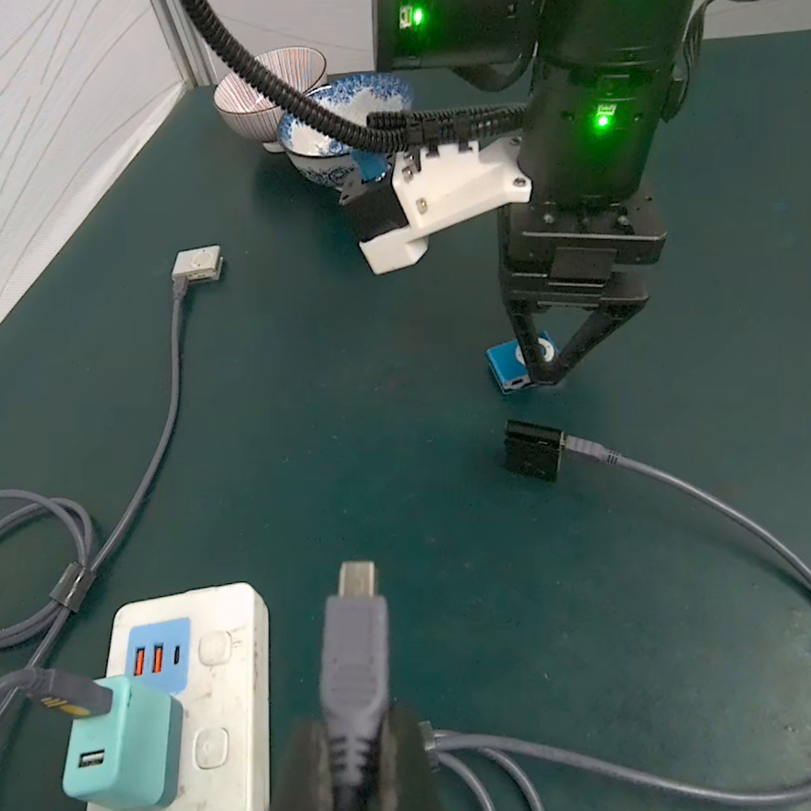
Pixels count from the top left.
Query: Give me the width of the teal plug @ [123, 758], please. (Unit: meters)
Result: Somewhere near 0.045 m.
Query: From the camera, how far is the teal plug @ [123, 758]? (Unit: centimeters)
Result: Looks like 23.8 cm.
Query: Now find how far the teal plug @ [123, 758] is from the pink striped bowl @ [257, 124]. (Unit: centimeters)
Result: I get 50.5 cm.
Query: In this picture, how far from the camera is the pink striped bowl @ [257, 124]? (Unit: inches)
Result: Roughly 22.8 in.
